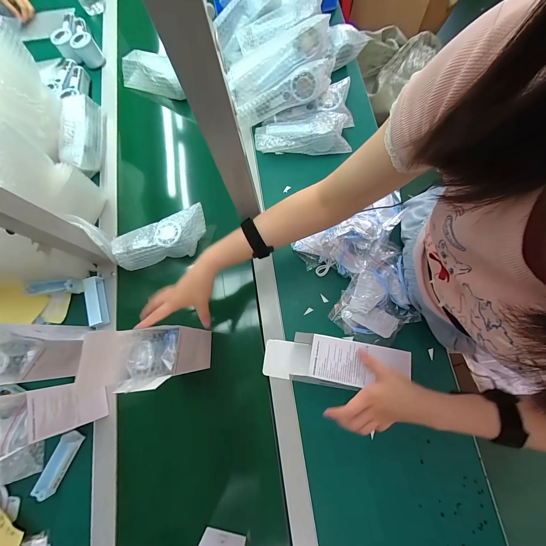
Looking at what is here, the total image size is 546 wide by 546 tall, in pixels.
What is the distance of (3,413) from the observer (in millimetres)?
375

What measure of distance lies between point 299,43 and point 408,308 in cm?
55.7

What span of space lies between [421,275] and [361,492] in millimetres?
462

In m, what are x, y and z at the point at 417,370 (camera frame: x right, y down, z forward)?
(0.272, 0.183, 0.499)

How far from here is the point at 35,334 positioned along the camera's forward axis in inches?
15.98

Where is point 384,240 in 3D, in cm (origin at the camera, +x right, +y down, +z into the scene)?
(22.6, -6.5, 53.6)

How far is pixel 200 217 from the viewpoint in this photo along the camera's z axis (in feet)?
1.857

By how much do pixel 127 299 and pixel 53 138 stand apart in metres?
0.428

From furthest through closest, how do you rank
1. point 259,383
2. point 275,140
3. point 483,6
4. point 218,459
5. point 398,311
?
point 483,6
point 259,383
point 218,459
point 275,140
point 398,311

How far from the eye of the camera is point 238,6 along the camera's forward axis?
1.943 feet

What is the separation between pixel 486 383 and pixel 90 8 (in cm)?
141.1

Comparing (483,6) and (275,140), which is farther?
(483,6)

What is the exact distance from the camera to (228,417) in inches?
28.25

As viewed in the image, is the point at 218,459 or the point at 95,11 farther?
the point at 95,11

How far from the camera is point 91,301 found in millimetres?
545

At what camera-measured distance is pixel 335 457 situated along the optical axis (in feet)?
1.975

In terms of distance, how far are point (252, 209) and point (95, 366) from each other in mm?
492

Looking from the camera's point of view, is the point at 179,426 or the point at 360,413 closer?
the point at 360,413

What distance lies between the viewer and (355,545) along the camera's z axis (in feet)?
1.570

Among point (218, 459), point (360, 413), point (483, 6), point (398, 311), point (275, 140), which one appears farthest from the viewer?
point (483, 6)

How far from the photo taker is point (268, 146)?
23.22 inches

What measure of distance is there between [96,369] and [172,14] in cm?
42.1

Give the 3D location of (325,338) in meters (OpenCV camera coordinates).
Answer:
(0.090, 0.112, 0.456)
